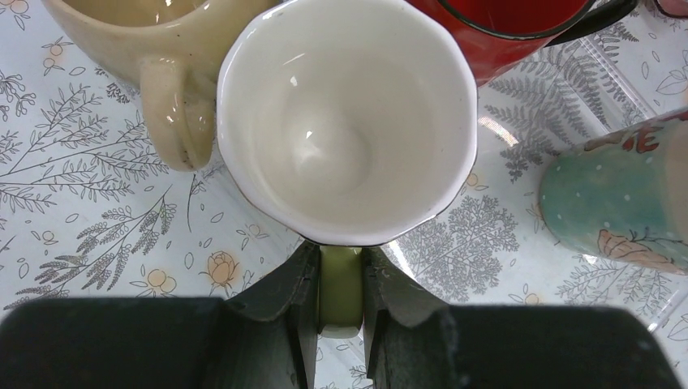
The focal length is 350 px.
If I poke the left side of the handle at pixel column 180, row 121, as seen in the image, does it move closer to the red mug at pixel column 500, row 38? Yes
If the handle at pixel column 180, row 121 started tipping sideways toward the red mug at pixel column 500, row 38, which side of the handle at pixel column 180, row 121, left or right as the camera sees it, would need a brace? Right
